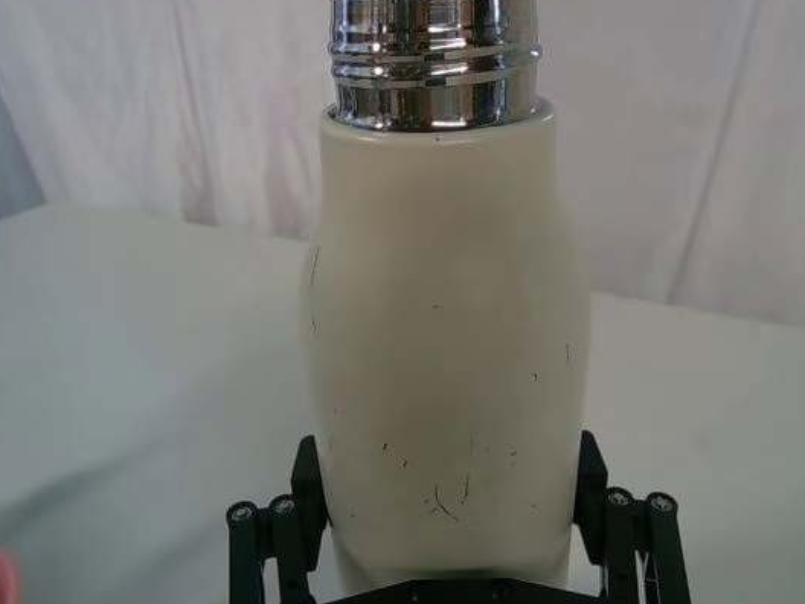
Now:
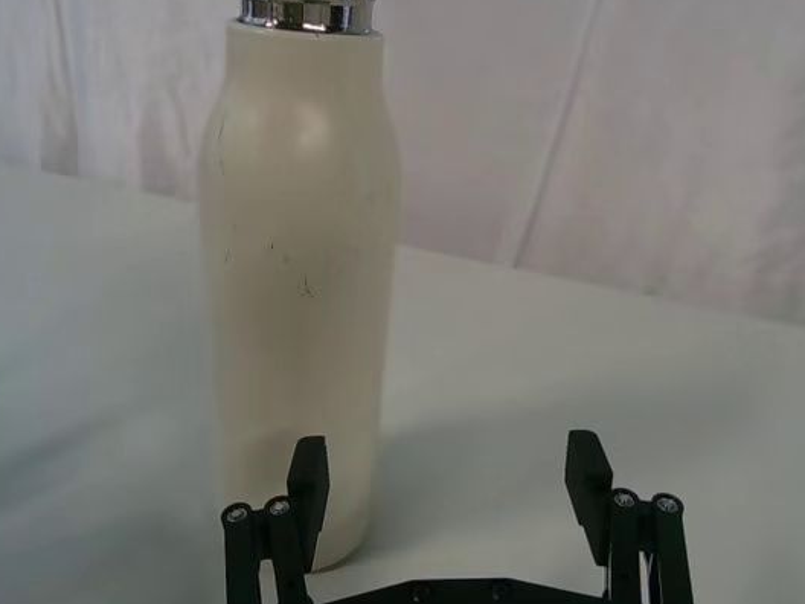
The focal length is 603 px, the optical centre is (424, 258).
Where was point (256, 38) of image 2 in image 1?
[359, 149]
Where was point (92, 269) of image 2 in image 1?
[225, 328]
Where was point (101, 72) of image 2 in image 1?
[227, 119]
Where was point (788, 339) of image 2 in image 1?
out of view
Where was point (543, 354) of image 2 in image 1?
[720, 421]
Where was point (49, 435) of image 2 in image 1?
[184, 533]
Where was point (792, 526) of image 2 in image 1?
out of view
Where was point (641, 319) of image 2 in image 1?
out of view
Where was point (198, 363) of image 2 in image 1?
hidden
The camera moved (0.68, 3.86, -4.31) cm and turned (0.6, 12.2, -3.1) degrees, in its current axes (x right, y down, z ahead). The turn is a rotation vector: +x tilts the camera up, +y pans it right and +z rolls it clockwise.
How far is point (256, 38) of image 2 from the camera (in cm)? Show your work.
Match in image 1: (359, 149)
Lens distortion: small
Without the rotation = (359, 149) rotated by (-0.6, -12.2, 3.1) degrees = (231, 144)
Disparity in y = 144 - 38 = 106 px
Pixels from centre = 144 - 258 = -114 px
Depth = (focal length × move down - pixels from centre × move ahead) / disparity = (603 × 3.86 - (-114) × (-4.31)) / 106 = (2327.58 - 491.34) / 106 = 1836.24 / 106 = 17.3 cm
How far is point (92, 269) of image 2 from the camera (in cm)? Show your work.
Match in image 1: (225, 328)
Lens distortion: small
Without the rotation = (225, 328) rotated by (-0.6, -12.2, 3.1) degrees = (65, 326)
Disparity in y = 326 - 269 = 57 px
Pixels from centre = 326 - 258 = 68 px
Depth = (focal length × move down - pixels from centre × move ahead) / disparity = (603 × 3.86 - 68 × (-4.31)) / 57 = (2327.58 - (-293.08)) / 57 = 2620.66 / 57 = 46.0 cm
